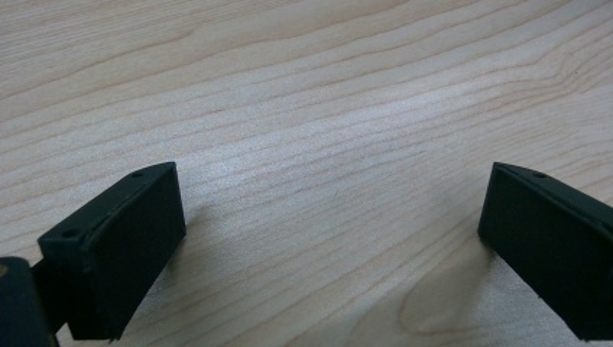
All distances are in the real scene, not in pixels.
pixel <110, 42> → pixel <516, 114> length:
17 cm
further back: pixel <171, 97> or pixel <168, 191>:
pixel <171, 97>
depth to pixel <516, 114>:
12 cm
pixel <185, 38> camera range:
13 cm
